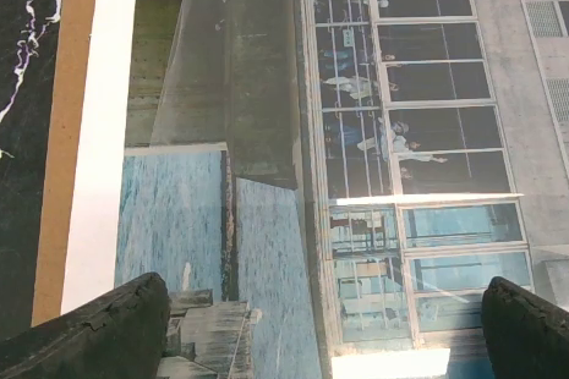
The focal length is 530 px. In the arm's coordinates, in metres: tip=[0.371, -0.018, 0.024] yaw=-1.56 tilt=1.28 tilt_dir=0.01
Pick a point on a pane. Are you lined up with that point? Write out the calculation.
Pane: at (485, 224)
Spot straight below the gripper: (324, 293)
Gap right in the picture: about 0.049 m
Gap up in the picture: about 0.022 m
Picture right, in the arm's axes = (cos(yaw), sin(yaw)) = (cos(-1.56), sin(-1.56)) = (0.011, -1.000)
Picture up, in the arm's axes = (-sin(yaw), cos(yaw)) = (1.000, 0.011)
Move = gap right * picture right + gap up * picture up = 0.049 * (0.011, -1.000) + 0.022 * (1.000, 0.011) = (0.023, -0.049) m
New position = tip + move = (0.371, -0.018) + (0.023, -0.049) = (0.394, -0.067) m
Distance to move = sqrt(0.023^2 + (-0.049)^2) = 0.054 m
Lined up (within 0.02 m)? 0.054 >= 0.02, so no
